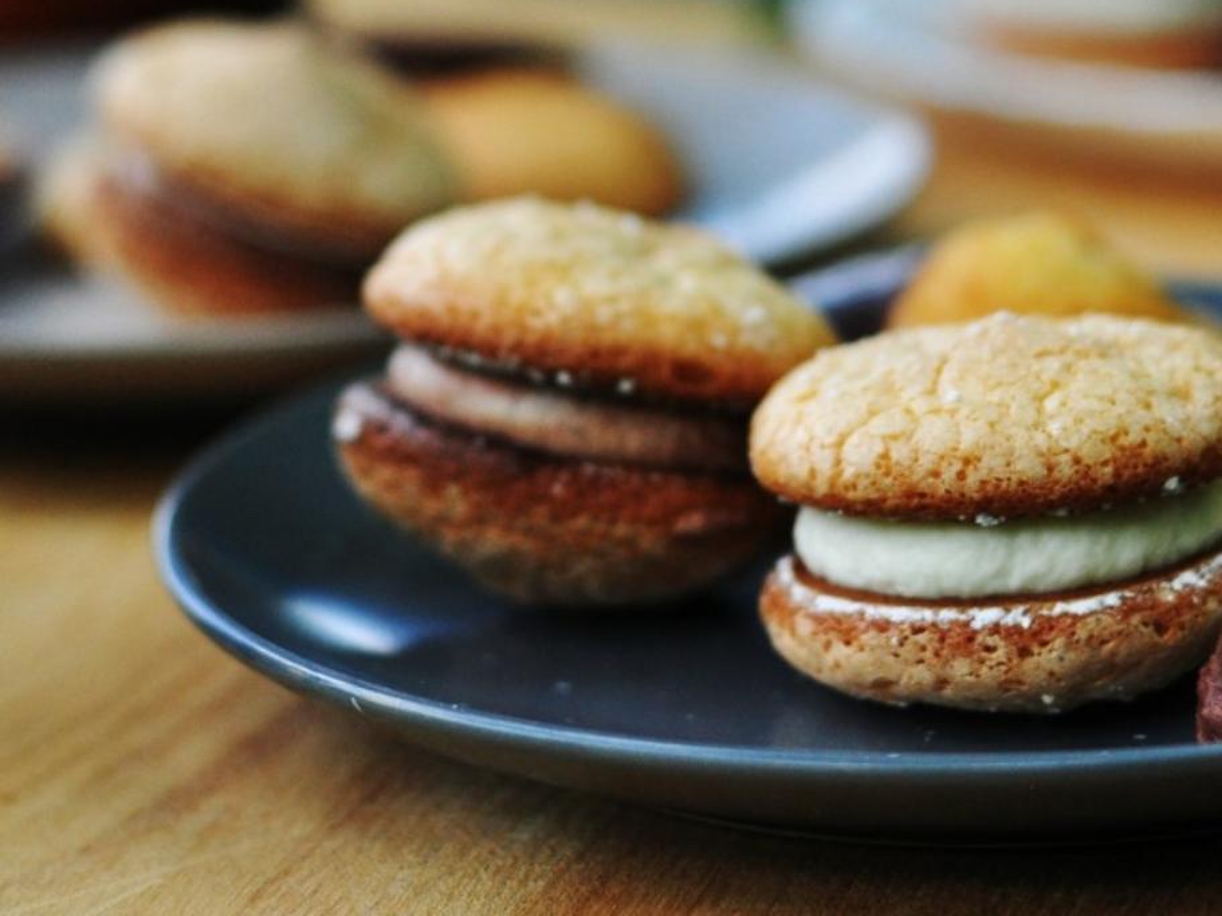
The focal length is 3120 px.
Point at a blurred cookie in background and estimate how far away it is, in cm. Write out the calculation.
Pixel: (242, 168)
Opposite edges: (48, 179), (446, 158)
Apparent span = √((446 − 48)² + (179 − 158)²) = 399 px
True span ≈ 5.4 cm
Depth = focal length × true span / apparent span = 3120 × 5.4 / 399 = 42.2 cm
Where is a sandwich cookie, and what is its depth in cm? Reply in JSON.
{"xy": [1012, 510], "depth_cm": 28.4}
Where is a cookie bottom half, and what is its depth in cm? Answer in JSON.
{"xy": [1016, 633], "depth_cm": 28.8}
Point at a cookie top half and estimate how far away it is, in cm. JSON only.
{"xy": [1012, 416], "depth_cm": 28.6}
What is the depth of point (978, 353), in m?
0.297
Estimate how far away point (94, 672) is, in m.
0.344
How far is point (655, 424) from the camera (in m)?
0.322
